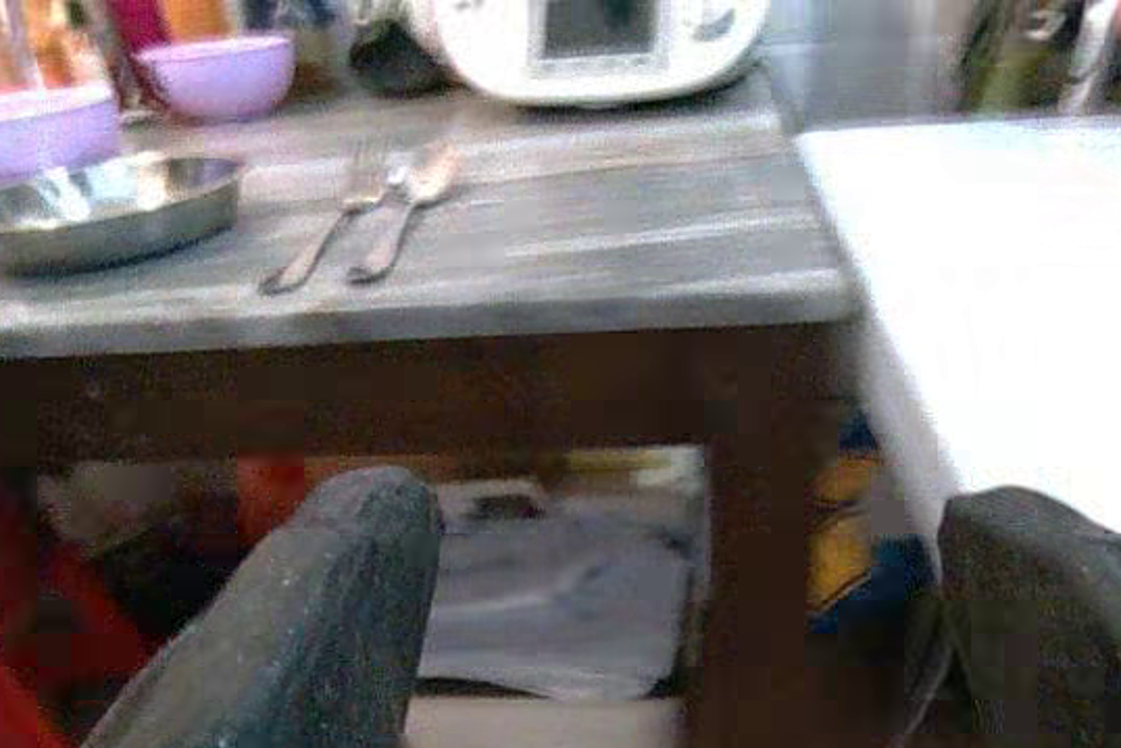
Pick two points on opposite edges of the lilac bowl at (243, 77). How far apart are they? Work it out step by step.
True size ~ 13.0 cm
Edge pixels: (153, 88), (293, 71)
Apparent size = sqrt((293 - 153)**2 + (88 - 71)**2) = 141 px
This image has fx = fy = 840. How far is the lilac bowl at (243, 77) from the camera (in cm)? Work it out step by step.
Distance from the camera = focal length * true size / apparent size = 840 * 13.0 / 141 = 77.4 cm
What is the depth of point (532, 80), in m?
0.68
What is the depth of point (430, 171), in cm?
51.9
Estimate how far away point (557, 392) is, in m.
0.40
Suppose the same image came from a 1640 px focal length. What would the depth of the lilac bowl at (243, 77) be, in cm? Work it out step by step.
Distance from the camera = focal length * true size / apparent size = 1640 * 13.0 / 141 = 151.2 cm
